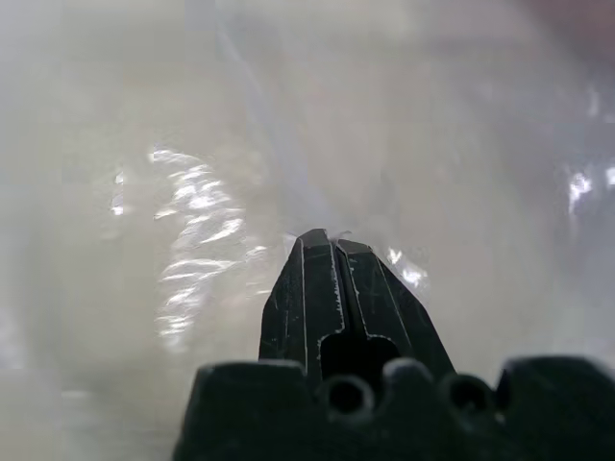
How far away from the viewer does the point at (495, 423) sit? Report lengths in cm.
5.5 centimetres
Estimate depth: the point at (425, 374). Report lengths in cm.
6.6 centimetres
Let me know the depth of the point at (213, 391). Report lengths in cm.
5.3 centimetres
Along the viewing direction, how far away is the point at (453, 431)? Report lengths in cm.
5.4 centimetres
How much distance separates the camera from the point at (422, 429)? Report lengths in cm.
5.4 centimetres
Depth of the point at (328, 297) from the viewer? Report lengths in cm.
6.8 centimetres
